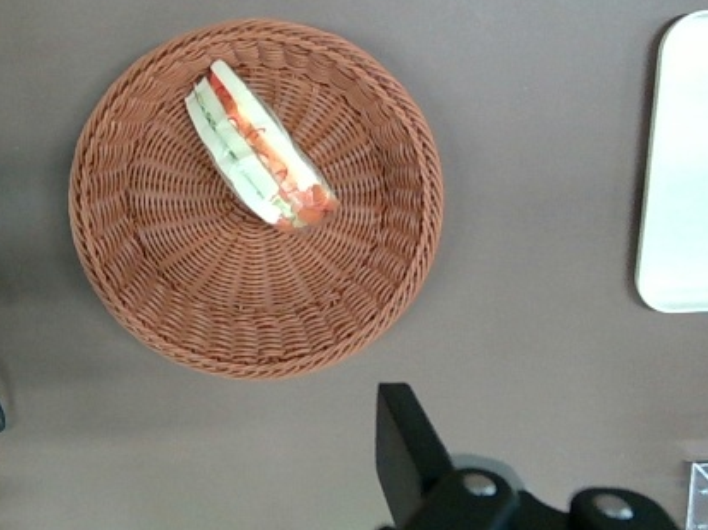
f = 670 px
closer to viewer the basket at x=231, y=318 vs the sandwich at x=260, y=147: the sandwich
the basket at x=231, y=318 measured width: 29.6 cm
direct distance the basket at x=231, y=318–the sandwich at x=260, y=147: 19.0 cm
